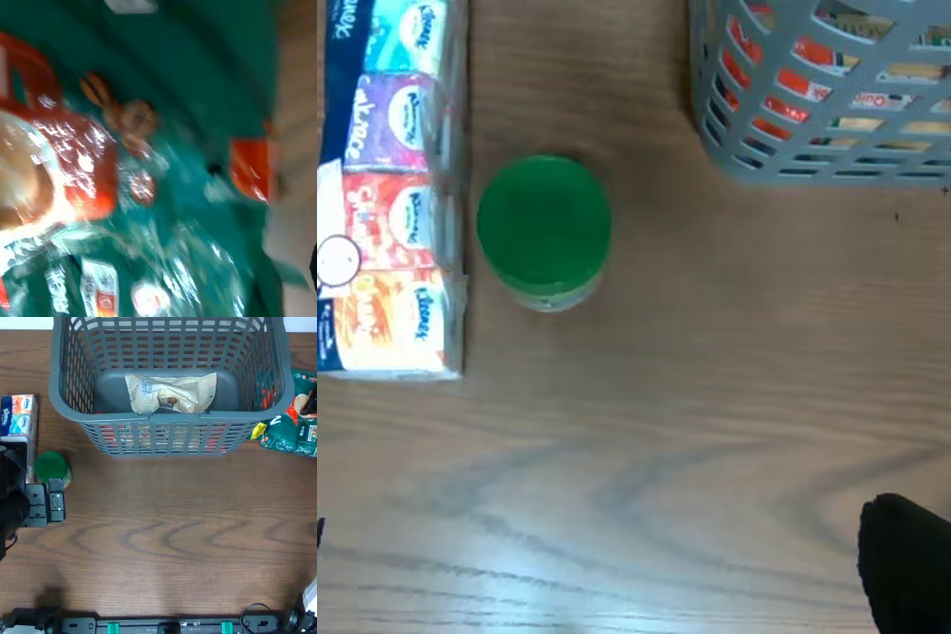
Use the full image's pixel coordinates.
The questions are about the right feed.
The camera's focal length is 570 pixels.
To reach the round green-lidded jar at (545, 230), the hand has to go left.
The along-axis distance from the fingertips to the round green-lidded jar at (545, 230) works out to 196 mm.
